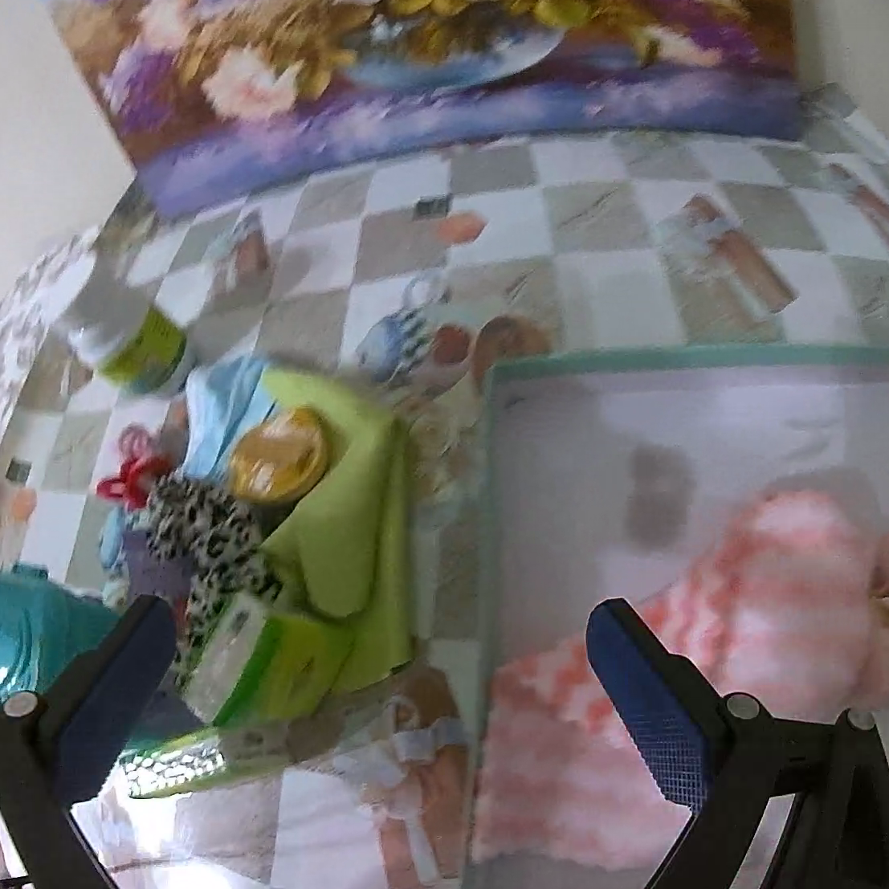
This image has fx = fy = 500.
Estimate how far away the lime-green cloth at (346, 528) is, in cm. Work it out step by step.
Actual size ≈ 5.7 cm
Opposite edges: (276, 530), (407, 527)
Apparent size = √((407 - 276)² + (530 - 527)²) = 131 px
Depth = focal length · actual size / apparent size = 500 · 5.7 / 131 = 21.8 cm
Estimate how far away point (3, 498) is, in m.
0.323
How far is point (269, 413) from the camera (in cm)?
25.6
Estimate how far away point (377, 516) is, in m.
0.213
